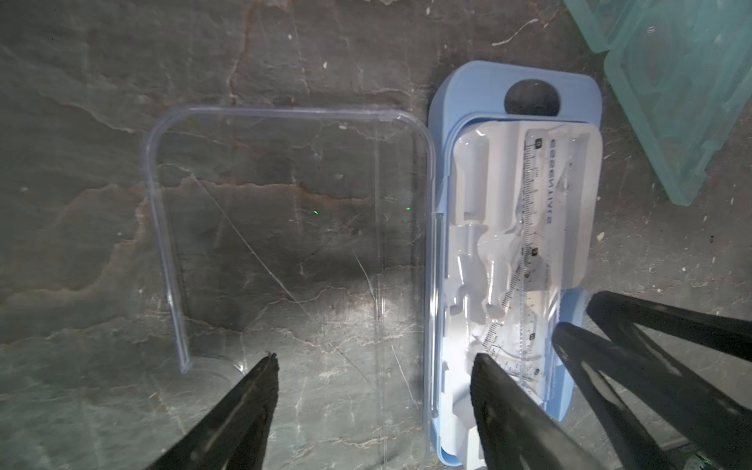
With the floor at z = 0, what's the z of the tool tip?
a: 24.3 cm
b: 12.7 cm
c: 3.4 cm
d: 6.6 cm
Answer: c
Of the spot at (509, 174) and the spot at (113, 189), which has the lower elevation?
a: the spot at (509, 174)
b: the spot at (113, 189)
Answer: b
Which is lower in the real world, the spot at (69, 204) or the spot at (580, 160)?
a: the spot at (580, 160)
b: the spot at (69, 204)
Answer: b
